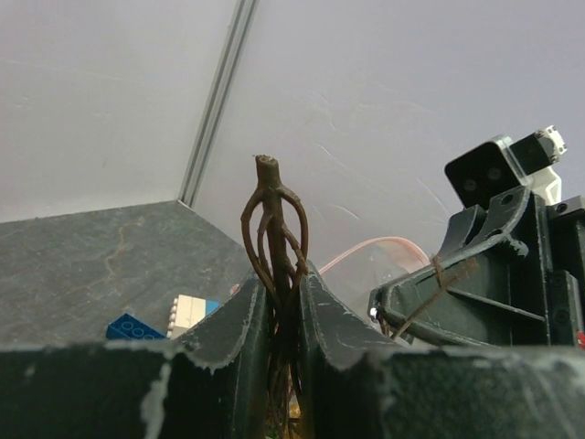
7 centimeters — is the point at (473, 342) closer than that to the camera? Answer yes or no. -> no
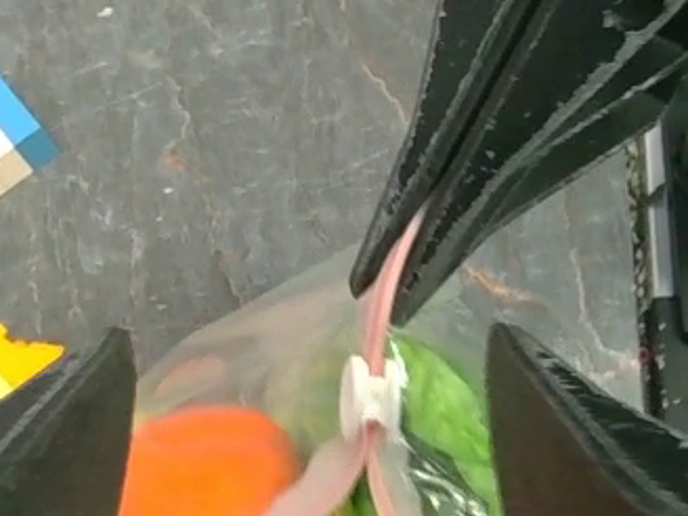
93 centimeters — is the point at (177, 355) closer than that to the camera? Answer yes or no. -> yes
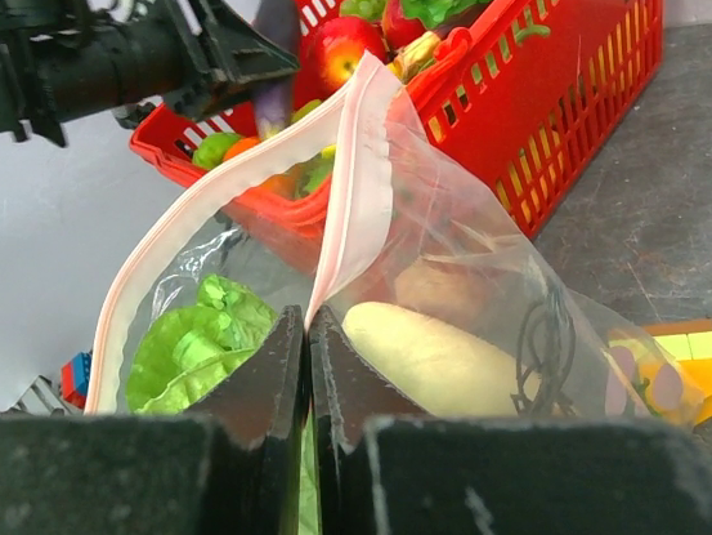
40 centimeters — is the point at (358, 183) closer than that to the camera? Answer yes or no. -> yes
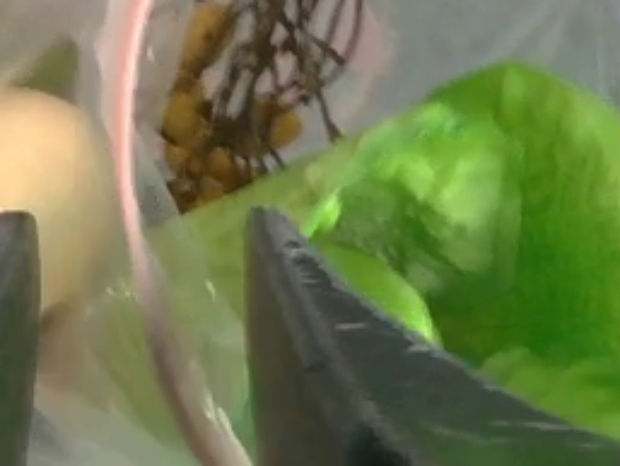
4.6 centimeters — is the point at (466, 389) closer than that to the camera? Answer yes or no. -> no
